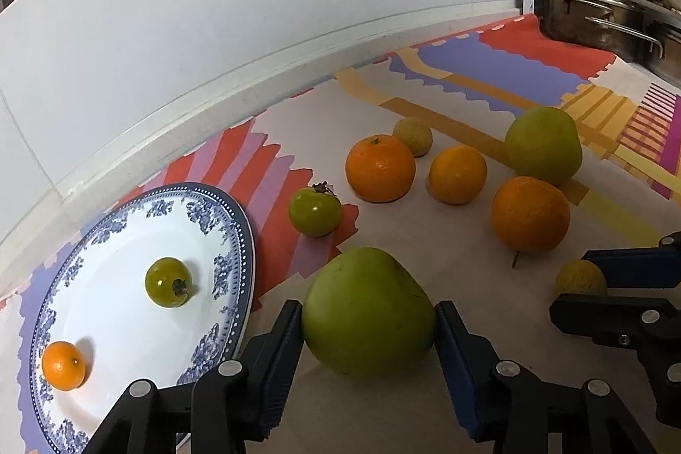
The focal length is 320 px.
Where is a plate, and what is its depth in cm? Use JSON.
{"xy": [99, 306], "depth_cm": 15.9}
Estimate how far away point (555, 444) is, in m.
0.09
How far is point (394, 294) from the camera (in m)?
0.10
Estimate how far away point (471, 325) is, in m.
0.13
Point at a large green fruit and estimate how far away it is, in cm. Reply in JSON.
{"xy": [367, 318], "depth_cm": 9.4}
